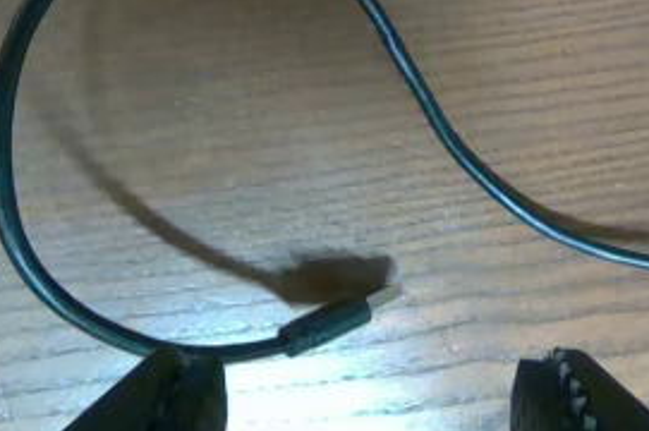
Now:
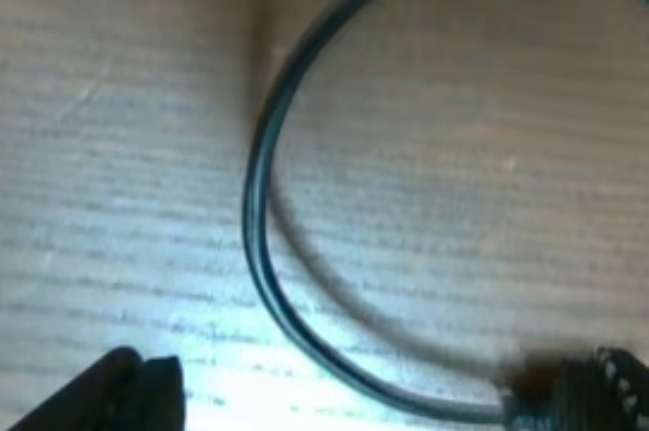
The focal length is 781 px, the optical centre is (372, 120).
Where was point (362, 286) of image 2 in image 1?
[129, 316]
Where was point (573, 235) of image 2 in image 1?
[304, 227]
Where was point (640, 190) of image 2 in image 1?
[351, 175]
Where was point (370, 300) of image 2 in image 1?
[139, 327]
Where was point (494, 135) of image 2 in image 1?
[210, 159]
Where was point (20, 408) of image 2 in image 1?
out of view
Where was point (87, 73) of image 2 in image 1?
out of view
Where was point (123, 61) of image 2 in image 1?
out of view
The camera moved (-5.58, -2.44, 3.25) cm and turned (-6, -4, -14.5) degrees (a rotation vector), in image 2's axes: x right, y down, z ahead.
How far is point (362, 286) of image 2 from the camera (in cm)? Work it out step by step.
Match in image 1: (129, 316)
Lens distortion: small
Without the rotation = (129, 316) rotated by (6, 4, 14.5) degrees = (161, 171)
Shift in x = 161 − 362 = -201 px
Pixels from centre = 161 − 372 = -211 px
Depth = (focal length × move right − pixels from centre × move ahead) ÷ shift = (781 × (-5.58) − (-211) × 3.25) ÷ (-201) = (-4357.98 − (-685.75)) ÷ (-201) = -3672.23 ÷ (-201) = 18.3 cm
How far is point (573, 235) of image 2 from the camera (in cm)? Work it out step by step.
Match in image 1: (304, 227)
Lens distortion: small
Without the rotation = (304, 227) rotated by (6, 4, 14.5) degrees = (344, 132)
Shift in x = 344 − 573 = -229 px
Pixels from centre = 344 − 372 = -28 px
Depth = (focal length × move right − pixels from centre × move ahead) ÷ shift = (781 × (-5.58) − (-28) × 3.25) ÷ (-229) = (-4357.98 − (-91)) ÷ (-229) = -4266.98 ÷ (-229) = 18.6 cm
